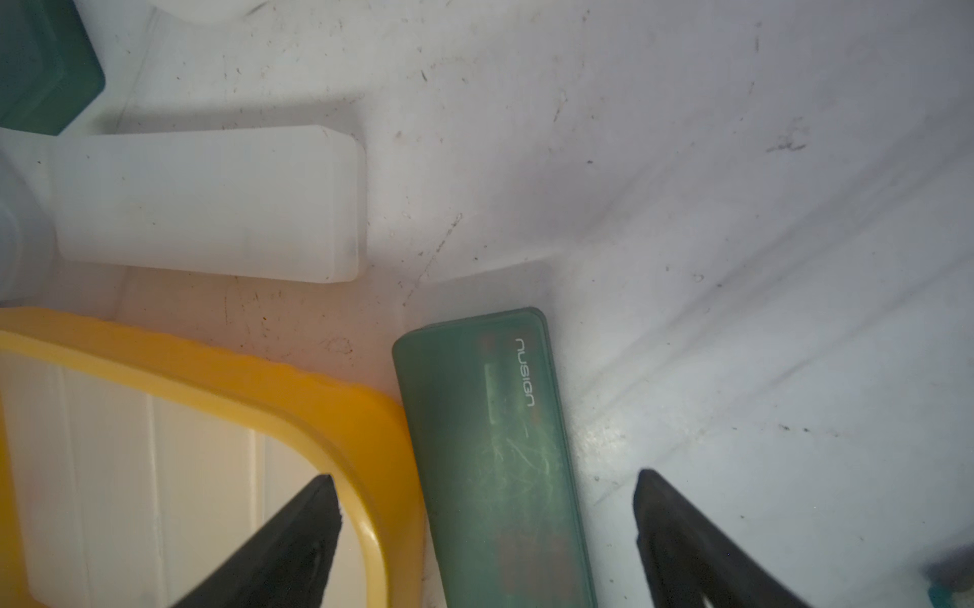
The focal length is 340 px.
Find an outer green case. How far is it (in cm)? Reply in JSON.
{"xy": [475, 368], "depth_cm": 14.5}
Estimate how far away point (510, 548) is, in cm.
14.9
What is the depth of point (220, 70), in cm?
19.0
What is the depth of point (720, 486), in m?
0.15
